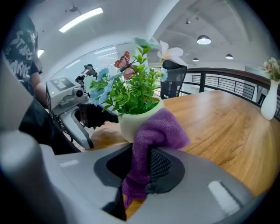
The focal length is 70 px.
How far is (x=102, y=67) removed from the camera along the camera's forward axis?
6.439 feet

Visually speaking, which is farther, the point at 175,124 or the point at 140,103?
the point at 140,103

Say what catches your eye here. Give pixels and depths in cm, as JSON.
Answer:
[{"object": "pot", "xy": [131, 124], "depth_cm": 12.1}, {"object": "purple cloth", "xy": [151, 136], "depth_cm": 9.1}]

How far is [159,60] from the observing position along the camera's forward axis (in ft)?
12.72

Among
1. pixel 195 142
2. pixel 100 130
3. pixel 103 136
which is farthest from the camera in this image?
pixel 100 130

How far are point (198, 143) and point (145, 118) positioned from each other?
13.5 centimetres

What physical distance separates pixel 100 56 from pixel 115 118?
2.94 metres

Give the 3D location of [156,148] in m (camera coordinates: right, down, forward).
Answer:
(0.021, 0.053, 0.084)

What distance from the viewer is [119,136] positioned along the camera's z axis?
17.8cm

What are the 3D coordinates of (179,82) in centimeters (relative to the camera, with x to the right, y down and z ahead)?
(51.3, -38.2, 75.8)

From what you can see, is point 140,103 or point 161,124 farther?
point 140,103

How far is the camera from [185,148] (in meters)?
0.11

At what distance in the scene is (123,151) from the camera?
0.07 metres

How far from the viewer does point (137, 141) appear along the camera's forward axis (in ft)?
0.30

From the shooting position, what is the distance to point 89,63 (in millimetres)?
1773

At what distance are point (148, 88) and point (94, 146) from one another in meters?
0.21

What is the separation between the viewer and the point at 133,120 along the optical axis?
0.12 m

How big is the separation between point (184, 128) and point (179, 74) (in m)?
0.86
